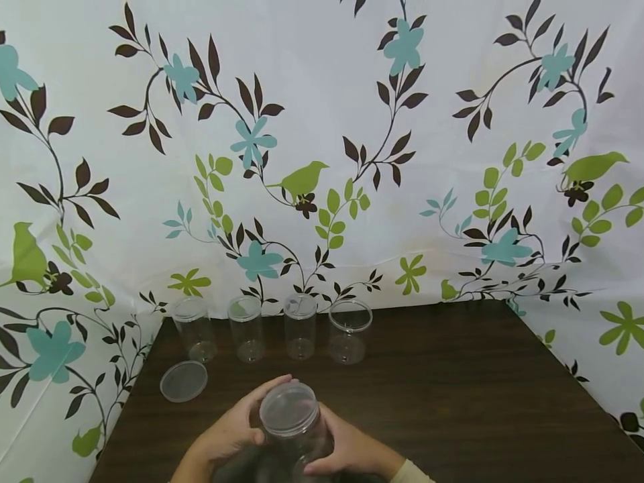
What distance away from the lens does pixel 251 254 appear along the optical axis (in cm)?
66.5

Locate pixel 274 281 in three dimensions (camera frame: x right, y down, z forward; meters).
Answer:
(-0.115, 0.108, 0.735)

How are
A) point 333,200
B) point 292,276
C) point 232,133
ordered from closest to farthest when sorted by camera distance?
point 232,133, point 333,200, point 292,276

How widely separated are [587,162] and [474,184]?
8.42 inches

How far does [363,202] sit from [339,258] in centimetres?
16.2

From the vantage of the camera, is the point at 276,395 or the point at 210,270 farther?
the point at 210,270

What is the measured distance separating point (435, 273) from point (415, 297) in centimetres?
8.8

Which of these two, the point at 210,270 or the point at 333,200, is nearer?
the point at 333,200

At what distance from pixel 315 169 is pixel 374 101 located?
0.498 feet

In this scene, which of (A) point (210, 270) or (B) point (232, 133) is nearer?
(B) point (232, 133)

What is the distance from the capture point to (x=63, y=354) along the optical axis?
1.519 ft

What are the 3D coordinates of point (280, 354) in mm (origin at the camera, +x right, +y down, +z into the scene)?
(-106, 319, 774)

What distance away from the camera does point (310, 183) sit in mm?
559

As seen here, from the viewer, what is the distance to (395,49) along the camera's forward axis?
462 mm

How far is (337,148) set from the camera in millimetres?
538

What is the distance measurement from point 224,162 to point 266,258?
0.255m

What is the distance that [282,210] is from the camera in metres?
0.596

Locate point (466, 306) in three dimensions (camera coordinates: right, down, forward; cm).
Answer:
(43.1, 21.7, 95.0)

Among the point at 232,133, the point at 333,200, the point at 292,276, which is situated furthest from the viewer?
the point at 292,276

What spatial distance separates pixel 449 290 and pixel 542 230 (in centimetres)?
28.8

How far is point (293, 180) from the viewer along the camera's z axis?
556 millimetres

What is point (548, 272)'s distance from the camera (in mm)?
804

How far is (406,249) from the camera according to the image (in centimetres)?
75.0
